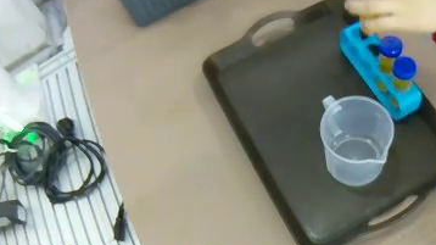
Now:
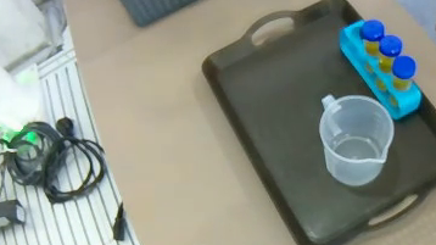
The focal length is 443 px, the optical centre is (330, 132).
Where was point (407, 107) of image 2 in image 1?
[407, 108]
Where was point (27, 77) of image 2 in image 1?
[27, 77]
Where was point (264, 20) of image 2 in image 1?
[265, 20]
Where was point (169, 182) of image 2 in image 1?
[170, 182]
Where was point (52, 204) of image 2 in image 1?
[53, 204]
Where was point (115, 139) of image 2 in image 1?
[115, 140]
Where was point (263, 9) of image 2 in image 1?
[264, 9]
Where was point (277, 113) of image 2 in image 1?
[277, 114]
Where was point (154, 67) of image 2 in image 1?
[154, 67]
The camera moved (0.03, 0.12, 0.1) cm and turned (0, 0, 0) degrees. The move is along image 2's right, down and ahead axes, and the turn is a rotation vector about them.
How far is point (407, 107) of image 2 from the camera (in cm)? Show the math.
Match in image 1: (407, 108)
Lens distortion: small
Corrected for the turn = (407, 108) rotated by (0, 0, 0) degrees = (407, 108)
Parallax in y = 108 − 107 = 1 px, too small to triangulate
Depth ≈ 65.7 cm
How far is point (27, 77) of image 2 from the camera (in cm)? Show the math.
Match in image 1: (27, 77)
Lens distortion: too large to triangulate
Depth ≈ 91.0 cm
